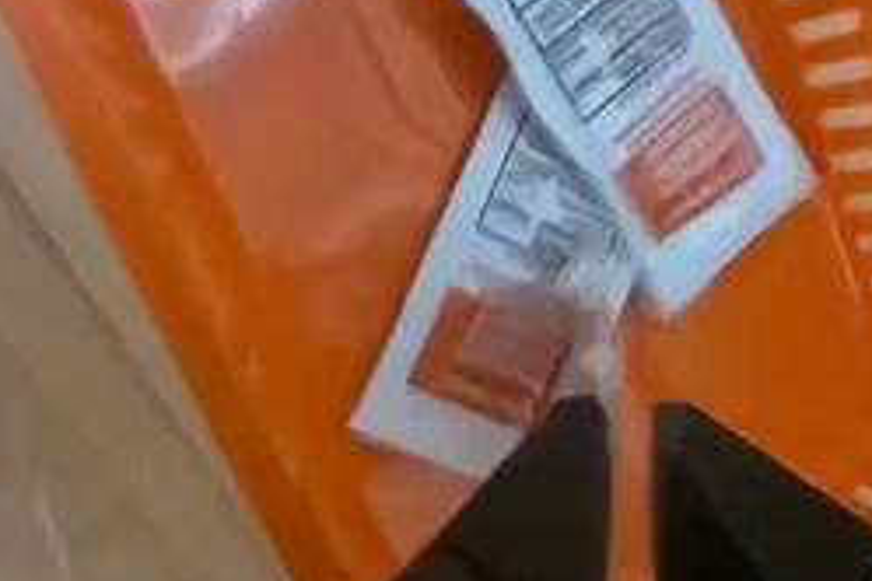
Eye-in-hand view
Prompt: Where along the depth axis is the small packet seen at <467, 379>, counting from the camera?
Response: about 15.9 centimeters

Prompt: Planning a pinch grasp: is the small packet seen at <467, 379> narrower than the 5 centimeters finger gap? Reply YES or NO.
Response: YES

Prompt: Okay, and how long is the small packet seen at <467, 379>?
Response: about 4.5 centimeters

